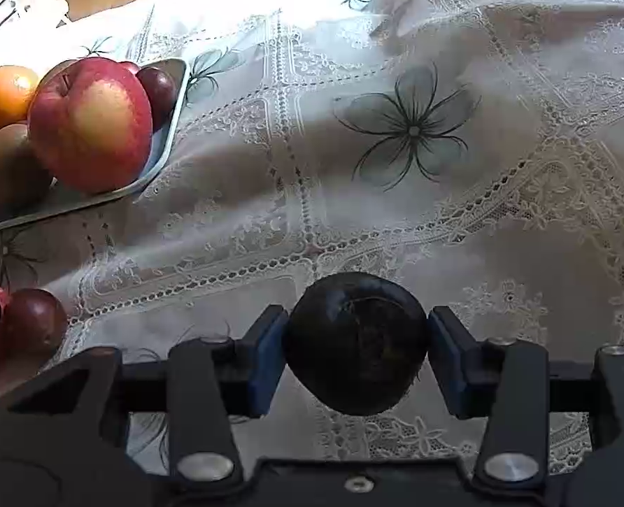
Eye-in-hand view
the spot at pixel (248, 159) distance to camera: 28.1 centimetres
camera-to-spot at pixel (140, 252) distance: 28.4 centimetres
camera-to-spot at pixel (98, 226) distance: 29.6 centimetres
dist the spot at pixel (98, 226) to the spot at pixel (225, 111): 10.4 centimetres
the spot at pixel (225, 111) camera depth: 30.6 centimetres
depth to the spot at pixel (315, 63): 32.0 centimetres
